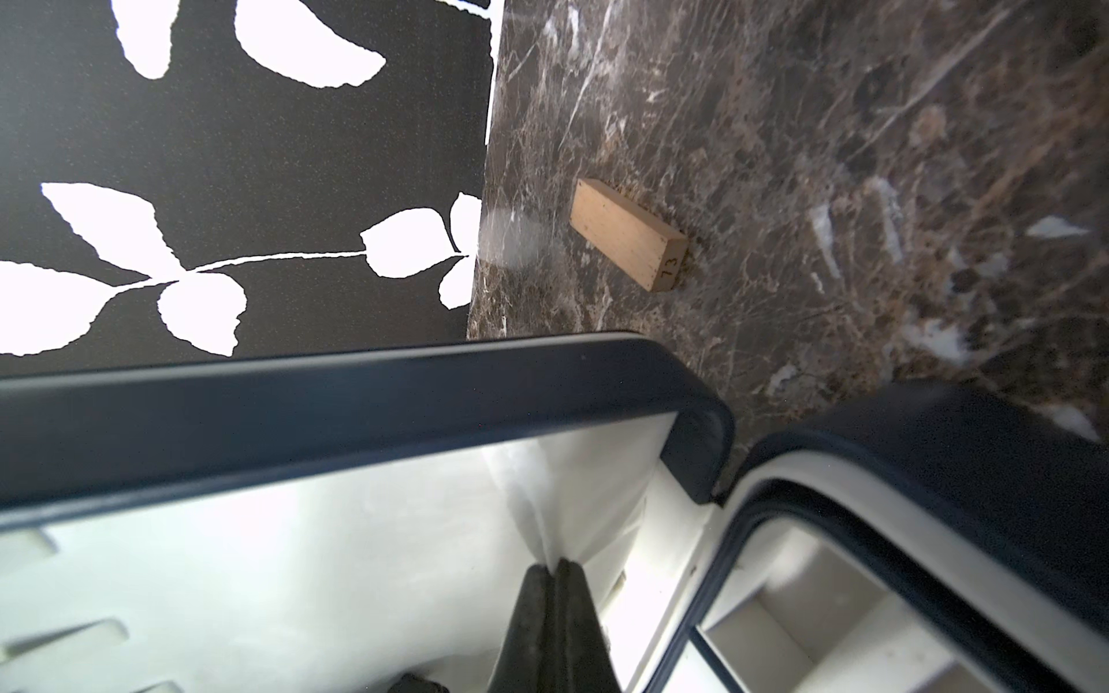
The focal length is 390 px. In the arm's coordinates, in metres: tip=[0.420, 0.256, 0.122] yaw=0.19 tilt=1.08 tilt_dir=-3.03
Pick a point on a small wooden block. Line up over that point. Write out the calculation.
Small wooden block: at (626, 234)
Where the gripper would land: (599, 554)
Offset right in the picture ≈ -0.093 m (measured in the arm's xy plane; from this camera angle, the point appears right of the landing spot)
Offset up in the picture ≈ 0.063 m
Picture right, in the arm's axes = (cos(yaw), sin(yaw)) = (cos(0.19), sin(0.19)) = (0.982, 0.189)
Picture up, in the arm's axes = (-sin(yaw), cos(yaw)) = (-0.189, 0.982)
Move = offset right * picture right + offset up * picture up = -0.093 * (0.982, 0.189) + 0.063 * (-0.189, 0.982) = (-0.103, 0.044) m
Goal = tip + move = (0.420, 0.256) + (-0.103, 0.044) = (0.317, 0.300) m
Distance to move = sqrt((-0.103)^2 + 0.044^2) = 0.112 m
Already lined up (within 0.02 m)? 0.112 >= 0.02, so no
